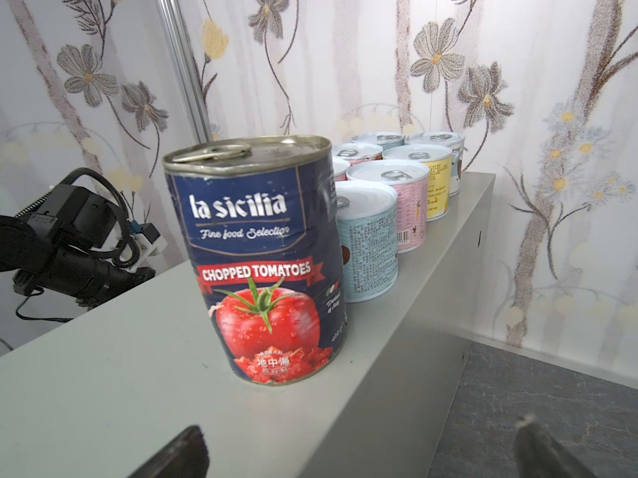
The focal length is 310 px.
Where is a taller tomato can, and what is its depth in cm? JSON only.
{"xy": [252, 189], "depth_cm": 11.8}
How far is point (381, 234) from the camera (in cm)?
20.7
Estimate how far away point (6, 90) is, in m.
0.528
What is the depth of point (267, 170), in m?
0.117
